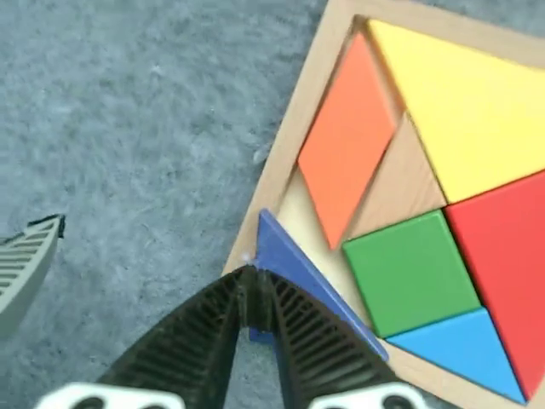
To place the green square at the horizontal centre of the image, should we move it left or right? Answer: left
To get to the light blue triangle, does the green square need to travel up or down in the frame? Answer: down
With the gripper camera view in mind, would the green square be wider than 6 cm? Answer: no
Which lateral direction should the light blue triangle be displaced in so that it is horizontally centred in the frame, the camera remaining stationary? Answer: left
